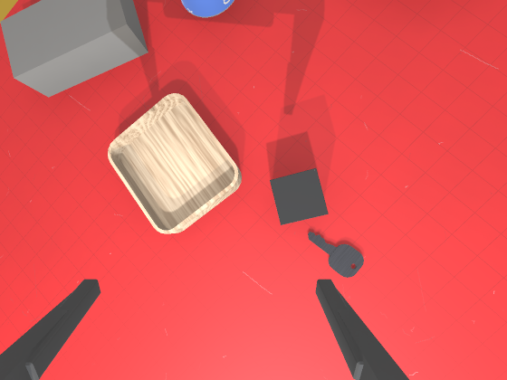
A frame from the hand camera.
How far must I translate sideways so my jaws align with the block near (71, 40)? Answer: left by 12.0 cm
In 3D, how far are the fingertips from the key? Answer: 12.8 cm
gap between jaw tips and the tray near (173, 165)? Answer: 14.4 cm
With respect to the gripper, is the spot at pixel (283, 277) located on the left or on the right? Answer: right
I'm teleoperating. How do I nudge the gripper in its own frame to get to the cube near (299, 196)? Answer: right by 5.4 cm / up by 1.0 cm / forward by 8.0 cm
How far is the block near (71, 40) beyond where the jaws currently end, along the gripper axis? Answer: 16.3 cm
